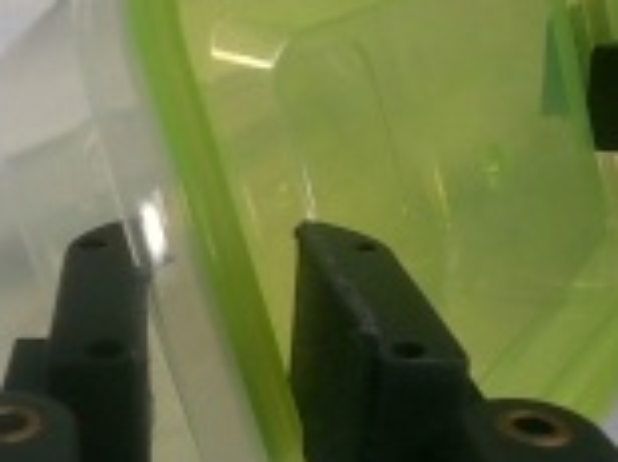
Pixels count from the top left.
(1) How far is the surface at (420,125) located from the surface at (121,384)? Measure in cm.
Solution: 11.9
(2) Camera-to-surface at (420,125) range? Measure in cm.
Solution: 18.4
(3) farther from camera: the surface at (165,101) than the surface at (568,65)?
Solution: No.
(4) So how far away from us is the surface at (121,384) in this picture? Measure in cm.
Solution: 7.7
